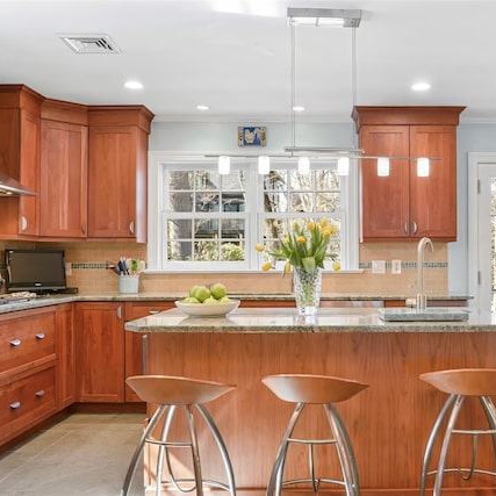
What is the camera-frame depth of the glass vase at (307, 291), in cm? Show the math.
Edge pixels: (303, 268), (301, 315)
True size across the view ≈ 24.3 cm
Apparent size = √((303 - 301)² + (315 - 268)²) = 47 px
Focal length ≈ 570 px
Distance = focal length · true size / apparent size = 570 · 24.3 / 47 = 294.7 cm
